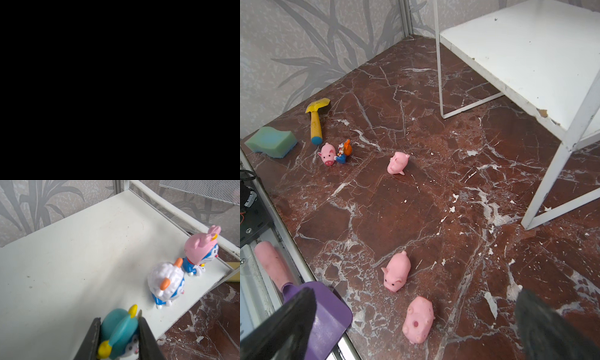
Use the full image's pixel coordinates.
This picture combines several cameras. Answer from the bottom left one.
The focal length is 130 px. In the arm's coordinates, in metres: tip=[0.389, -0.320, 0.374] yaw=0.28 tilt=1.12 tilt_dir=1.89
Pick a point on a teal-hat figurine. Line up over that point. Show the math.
Teal-hat figurine: at (117, 333)
Going straight down, the gripper lands at: (119, 325)
Offset right in the picture: about 0.000 m
Offset up in the picture: about -0.006 m
Picture right, in the arm's axes = (cos(yaw), sin(yaw)) = (cos(0.28), sin(0.28)) = (0.961, 0.276)
Picture up, in the arm's axes = (-sin(yaw), cos(yaw)) = (-0.276, 0.961)
Move = offset right * picture right + offset up * picture up = 0.000 * (0.961, 0.276) + (-0.006) * (-0.276, 0.961) = (0.002, -0.006) m
Target = tip + move = (0.389, -0.320) + (0.002, -0.006) = (0.391, -0.326) m
Length of the move = sqrt(0.002^2 + (-0.006)^2) = 0.006 m
Lined up before moving (within 0.02 m)? 0.006 < 0.02, so yes
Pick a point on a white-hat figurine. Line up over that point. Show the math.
White-hat figurine: at (165, 282)
Going straight down, the gripper lands at: (119, 325)
Offset right in the picture: about 0.035 m
Offset up in the picture: about 0.022 m
Picture right, in the arm's axes = (cos(yaw), sin(yaw)) = (cos(0.28), sin(0.28)) = (0.961, 0.276)
Picture up, in the arm's axes = (-sin(yaw), cos(yaw)) = (-0.276, 0.961)
Move = offset right * picture right + offset up * picture up = 0.035 * (0.961, 0.276) + 0.022 * (-0.276, 0.961) = (0.028, 0.031) m
Target = tip + move = (0.389, -0.320) + (0.028, 0.031) = (0.417, -0.289) m
Length of the move = sqrt(0.028^2 + 0.031^2) = 0.042 m
Lined up before moving (within 0.02 m)? 0.042 >= 0.02, so no
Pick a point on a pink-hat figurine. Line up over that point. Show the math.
Pink-hat figurine: at (198, 251)
Going straight down, the gripper lands at: (119, 325)
Offset right in the picture: about 0.072 m
Offset up in the picture: about 0.052 m
Picture right, in the arm's axes = (cos(yaw), sin(yaw)) = (cos(0.28), sin(0.28)) = (0.961, 0.276)
Picture up, in the arm's axes = (-sin(yaw), cos(yaw)) = (-0.276, 0.961)
Move = offset right * picture right + offset up * picture up = 0.072 * (0.961, 0.276) + 0.052 * (-0.276, 0.961) = (0.055, 0.070) m
Target = tip + move = (0.389, -0.320) + (0.055, 0.070) = (0.444, -0.250) m
Length of the move = sqrt(0.055^2 + 0.070^2) = 0.089 m
Lined up before moving (within 0.02 m)? 0.089 >= 0.02, so no
